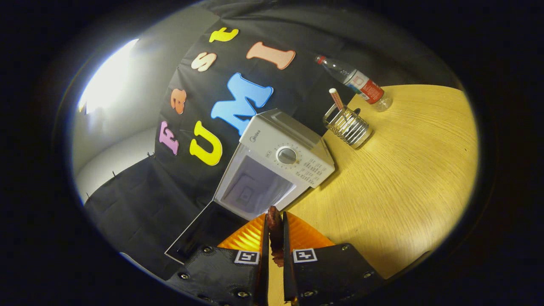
Q1. Quick check: how far is the spot at pixel x=162, y=150 from the spot at pixel x=316, y=162 (inches)? Just the number.
A1. 57.2

Q2. Tell me how far into the scene the spot at pixel x=305, y=150 sits, measured from the camera. Give it in inches. Just the number.
A2. 11.7

Q3. Check whether the distance from the camera to the open microwave located at x=276, y=165 exceeds 20 inches. True or false?
A3. false

